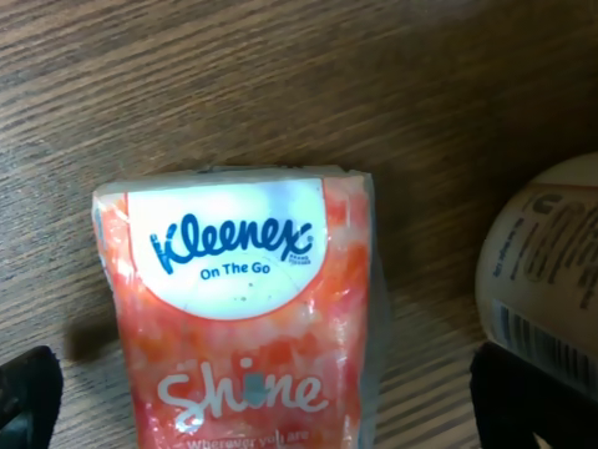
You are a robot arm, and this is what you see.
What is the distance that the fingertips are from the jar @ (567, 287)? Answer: 0.066 m
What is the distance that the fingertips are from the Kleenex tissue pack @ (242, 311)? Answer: 0.025 m
